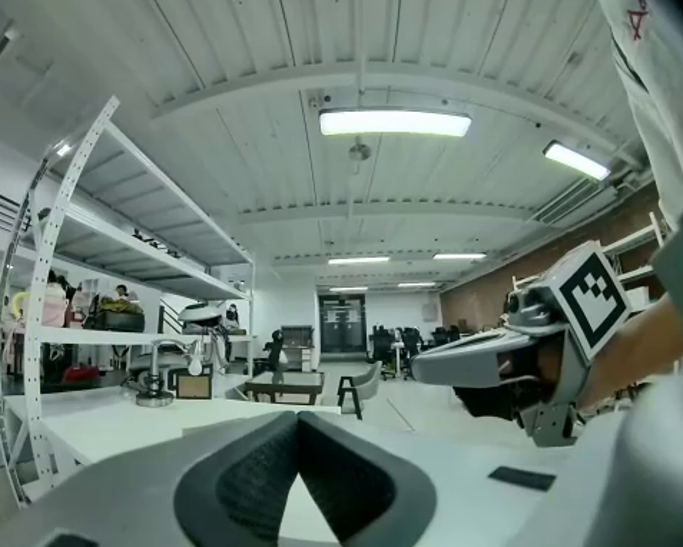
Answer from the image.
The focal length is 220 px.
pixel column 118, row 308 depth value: 78 cm.
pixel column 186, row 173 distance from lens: 201 cm.
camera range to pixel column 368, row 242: 447 cm.
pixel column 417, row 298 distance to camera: 522 cm.
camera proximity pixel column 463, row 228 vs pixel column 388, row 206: Pixel column 388, row 206.
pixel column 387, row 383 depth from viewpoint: 402 cm.
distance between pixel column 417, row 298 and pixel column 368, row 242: 191 cm.
